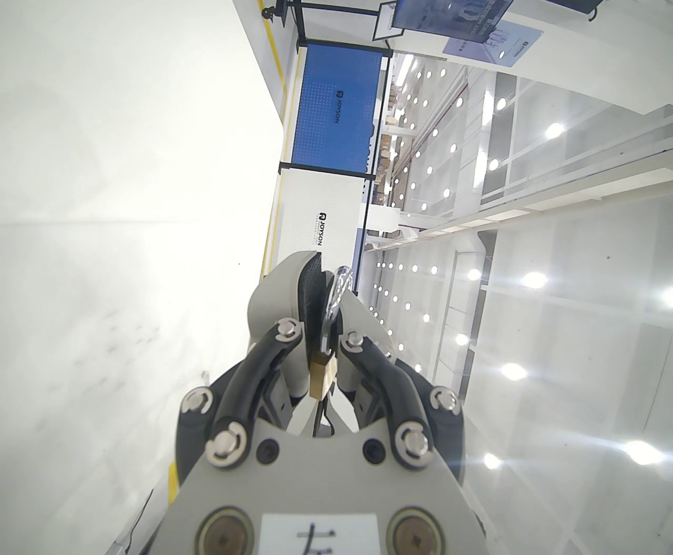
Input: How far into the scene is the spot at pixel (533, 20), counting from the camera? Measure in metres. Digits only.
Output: 2.14
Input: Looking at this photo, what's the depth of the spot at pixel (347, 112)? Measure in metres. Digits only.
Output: 2.95
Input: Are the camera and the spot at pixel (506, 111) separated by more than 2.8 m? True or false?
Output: True.
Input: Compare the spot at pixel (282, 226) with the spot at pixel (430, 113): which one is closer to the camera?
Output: spot at pixel (282, 226)
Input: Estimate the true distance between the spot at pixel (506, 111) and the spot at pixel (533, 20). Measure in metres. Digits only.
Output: 3.34
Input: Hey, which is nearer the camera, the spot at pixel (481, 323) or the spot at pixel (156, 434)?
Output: spot at pixel (156, 434)
